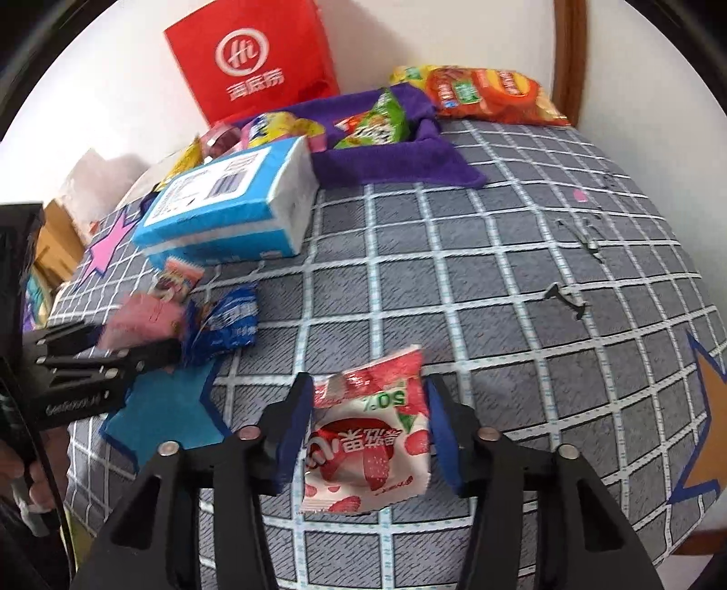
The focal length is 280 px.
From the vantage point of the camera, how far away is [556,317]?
137 mm

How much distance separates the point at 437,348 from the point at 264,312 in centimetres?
10.9

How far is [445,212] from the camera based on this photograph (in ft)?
0.650

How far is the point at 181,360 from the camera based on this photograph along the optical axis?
147 millimetres

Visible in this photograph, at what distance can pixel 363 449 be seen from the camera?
0.093m

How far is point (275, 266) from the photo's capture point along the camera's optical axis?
19.2 cm

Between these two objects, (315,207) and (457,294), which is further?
(315,207)

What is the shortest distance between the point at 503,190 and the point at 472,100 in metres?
0.180

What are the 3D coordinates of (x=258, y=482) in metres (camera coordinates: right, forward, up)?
(-0.030, 0.062, -0.048)

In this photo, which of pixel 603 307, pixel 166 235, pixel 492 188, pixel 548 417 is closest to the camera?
pixel 548 417

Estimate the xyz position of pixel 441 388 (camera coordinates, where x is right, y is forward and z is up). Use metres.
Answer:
(0.027, 0.100, -0.030)

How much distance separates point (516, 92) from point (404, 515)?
1.484 feet

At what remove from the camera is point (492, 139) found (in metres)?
0.254

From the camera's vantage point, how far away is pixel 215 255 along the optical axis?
0.195 m

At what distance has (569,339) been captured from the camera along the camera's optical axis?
0.128 meters

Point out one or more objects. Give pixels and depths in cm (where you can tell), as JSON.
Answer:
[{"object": "orange chip bag", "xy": [495, 93], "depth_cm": 25.7}, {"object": "red paper bag", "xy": [259, 59]}, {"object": "purple towel", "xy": [391, 168], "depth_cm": 21.4}, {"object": "green packet", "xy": [377, 120], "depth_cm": 23.0}, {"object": "grey checked cloth", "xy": [500, 254], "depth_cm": 16.9}, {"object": "red-and-white strawberry packet", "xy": [368, 436], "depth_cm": 9.5}]

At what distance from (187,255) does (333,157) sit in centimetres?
14.8

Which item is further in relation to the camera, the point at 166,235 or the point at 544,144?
the point at 544,144
